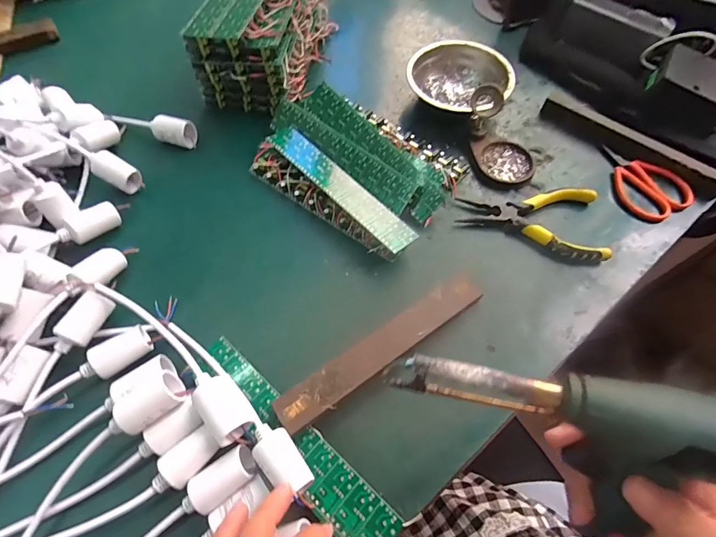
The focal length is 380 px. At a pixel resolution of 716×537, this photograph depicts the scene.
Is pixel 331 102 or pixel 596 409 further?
pixel 331 102

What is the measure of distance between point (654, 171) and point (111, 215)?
23.08 inches

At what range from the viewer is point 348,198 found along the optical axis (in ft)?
1.26

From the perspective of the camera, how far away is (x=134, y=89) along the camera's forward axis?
0.50 meters

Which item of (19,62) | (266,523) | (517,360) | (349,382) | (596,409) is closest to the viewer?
(596,409)

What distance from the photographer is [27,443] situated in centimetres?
30.4

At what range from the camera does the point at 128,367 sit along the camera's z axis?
0.32 m

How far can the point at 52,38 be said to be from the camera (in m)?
0.54

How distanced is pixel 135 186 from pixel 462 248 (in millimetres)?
358

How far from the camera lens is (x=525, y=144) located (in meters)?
0.46

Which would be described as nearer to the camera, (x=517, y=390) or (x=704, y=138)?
(x=517, y=390)

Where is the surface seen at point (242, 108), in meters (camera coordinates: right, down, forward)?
(-0.146, -0.203, 0.481)

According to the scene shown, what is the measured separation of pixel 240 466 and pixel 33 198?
1.048 ft

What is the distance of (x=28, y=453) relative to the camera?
0.30 metres

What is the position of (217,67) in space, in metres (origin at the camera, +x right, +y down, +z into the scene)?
(-0.159, -0.227, 0.429)

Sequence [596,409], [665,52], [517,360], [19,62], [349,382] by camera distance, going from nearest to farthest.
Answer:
1. [596,409]
2. [349,382]
3. [517,360]
4. [665,52]
5. [19,62]

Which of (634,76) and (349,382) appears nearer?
(349,382)

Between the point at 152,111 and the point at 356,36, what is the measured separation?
0.49 m

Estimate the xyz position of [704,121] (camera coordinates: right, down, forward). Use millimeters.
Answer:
(392, -166, 428)

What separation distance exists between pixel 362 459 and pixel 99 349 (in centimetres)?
23.5

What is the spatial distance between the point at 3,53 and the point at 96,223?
0.37 meters

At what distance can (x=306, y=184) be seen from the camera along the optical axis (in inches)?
16.20

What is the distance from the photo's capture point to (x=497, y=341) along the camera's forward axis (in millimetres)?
345
